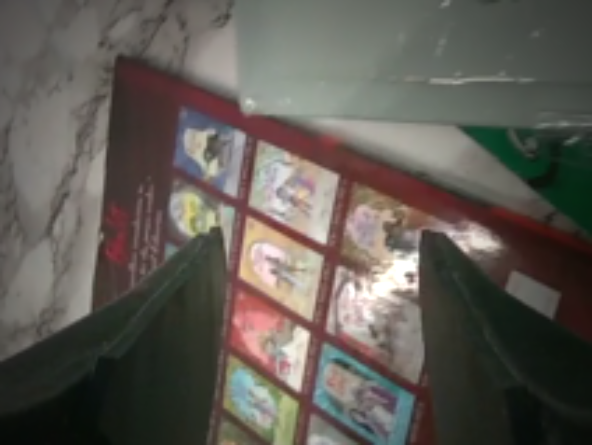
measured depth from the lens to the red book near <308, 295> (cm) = 20.8
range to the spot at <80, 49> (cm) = 27.8
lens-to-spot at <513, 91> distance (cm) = 11.4
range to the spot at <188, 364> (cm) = 11.8
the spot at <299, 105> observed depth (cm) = 14.7
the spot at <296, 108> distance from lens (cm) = 14.8
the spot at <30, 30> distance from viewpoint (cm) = 30.1
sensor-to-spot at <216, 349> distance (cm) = 14.1
